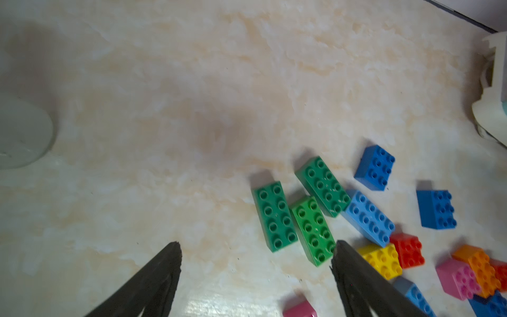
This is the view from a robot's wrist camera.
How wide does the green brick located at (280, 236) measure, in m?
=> 0.032 metres
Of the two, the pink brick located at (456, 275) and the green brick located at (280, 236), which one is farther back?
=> the pink brick
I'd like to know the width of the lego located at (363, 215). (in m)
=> 0.033 metres
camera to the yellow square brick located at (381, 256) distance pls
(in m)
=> 0.201 metres
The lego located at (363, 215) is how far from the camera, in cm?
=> 20.7 centimetres
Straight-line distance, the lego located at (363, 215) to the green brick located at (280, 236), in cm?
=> 10.3 centimetres
